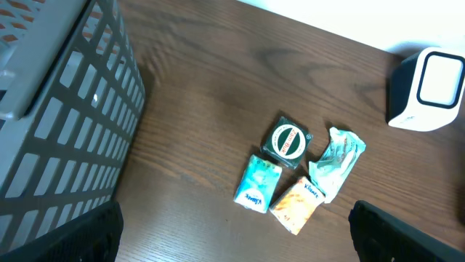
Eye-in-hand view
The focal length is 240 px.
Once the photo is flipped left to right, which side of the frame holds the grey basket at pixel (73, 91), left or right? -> Right
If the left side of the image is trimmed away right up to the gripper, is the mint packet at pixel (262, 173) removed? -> No
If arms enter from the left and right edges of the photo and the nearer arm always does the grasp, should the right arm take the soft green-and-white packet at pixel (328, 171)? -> Yes
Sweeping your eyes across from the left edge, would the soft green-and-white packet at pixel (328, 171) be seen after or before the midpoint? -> After
